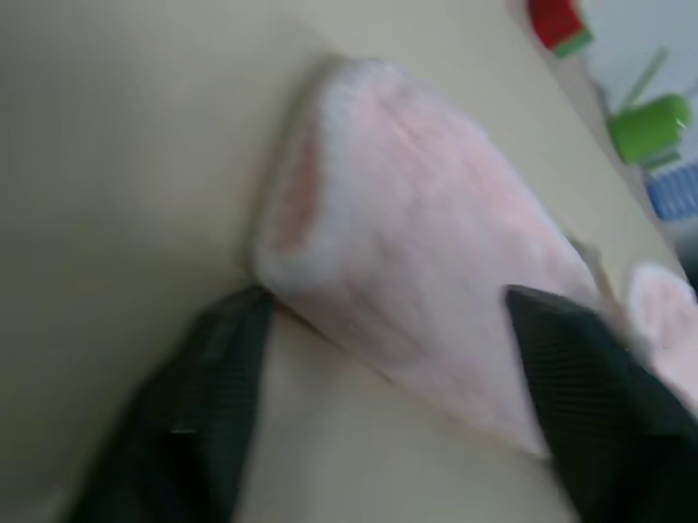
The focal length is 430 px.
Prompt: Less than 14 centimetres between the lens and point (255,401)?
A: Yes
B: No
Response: A

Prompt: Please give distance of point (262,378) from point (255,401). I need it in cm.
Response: 0.6 centimetres

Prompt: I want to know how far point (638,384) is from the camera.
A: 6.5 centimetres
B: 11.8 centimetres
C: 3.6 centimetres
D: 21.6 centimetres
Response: A

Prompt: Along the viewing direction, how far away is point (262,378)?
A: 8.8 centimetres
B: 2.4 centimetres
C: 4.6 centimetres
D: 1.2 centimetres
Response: A

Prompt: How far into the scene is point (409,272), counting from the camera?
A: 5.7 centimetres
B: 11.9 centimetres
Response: B

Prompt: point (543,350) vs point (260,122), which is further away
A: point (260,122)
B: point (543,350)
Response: A

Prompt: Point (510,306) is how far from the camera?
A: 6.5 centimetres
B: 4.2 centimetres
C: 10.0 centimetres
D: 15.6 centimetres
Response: C

